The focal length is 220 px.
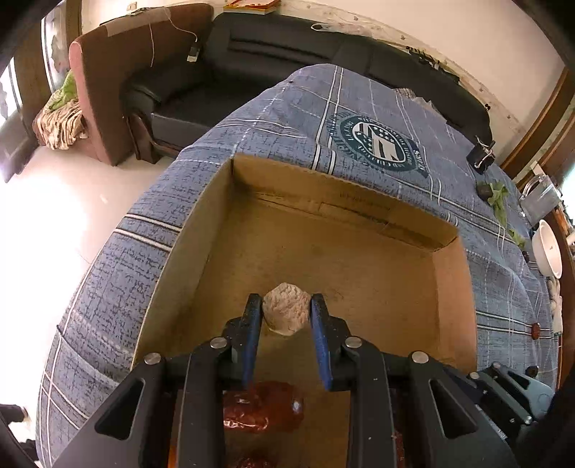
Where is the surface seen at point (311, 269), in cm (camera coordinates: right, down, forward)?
(1.7, 1.8, 14.6)

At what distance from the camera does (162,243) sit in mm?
129

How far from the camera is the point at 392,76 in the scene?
2.596 ft

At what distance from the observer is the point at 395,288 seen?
0.495 feet

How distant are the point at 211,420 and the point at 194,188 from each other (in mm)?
152

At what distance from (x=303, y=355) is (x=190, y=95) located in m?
1.20

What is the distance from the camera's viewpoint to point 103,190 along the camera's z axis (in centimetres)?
96.2

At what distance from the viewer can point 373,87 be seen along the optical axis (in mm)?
376

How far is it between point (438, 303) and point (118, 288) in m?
0.24

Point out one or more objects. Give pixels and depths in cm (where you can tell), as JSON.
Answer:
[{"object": "black clip", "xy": [482, 157]}, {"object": "blue plaid cloth", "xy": [377, 119], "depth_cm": 29.5}, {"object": "white bowl", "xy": [548, 248]}, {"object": "shallow cardboard box", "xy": [359, 202], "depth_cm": 15.4}, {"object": "black sofa", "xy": [288, 47]}]

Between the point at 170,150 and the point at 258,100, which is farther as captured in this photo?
the point at 170,150

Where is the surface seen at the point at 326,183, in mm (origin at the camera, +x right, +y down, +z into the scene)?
(27, -40, 146)

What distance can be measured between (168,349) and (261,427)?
0.06 metres

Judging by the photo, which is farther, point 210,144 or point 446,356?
point 210,144

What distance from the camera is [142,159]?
1.10 meters

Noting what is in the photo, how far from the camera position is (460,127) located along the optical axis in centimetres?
82.6

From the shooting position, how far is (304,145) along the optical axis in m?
0.19

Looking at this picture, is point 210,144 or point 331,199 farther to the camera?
point 210,144
